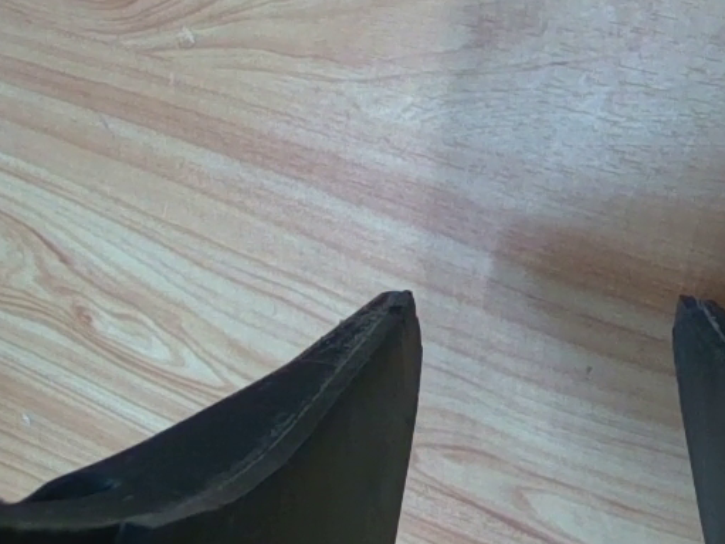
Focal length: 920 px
How far off is the spot at pixel (65, 317) from whoever took this picture?
[1] 525 millimetres
[2] 1149 millimetres
[3] 240 millimetres
Answer:
3
How far off is the spot at pixel (16, 304) from whoever took this picture?
[1] 173 millimetres
[2] 250 millimetres
Answer:
2
How far off is the spot at pixel (64, 449) from whoever took this picture?
[1] 454 millimetres
[2] 255 millimetres
[3] 143 millimetres
[4] 807 millimetres
Answer:
2
How far off is the spot at pixel (115, 154) from whoever took this picture?
[1] 104 millimetres
[2] 215 millimetres
[3] 50 millimetres
Answer:
2
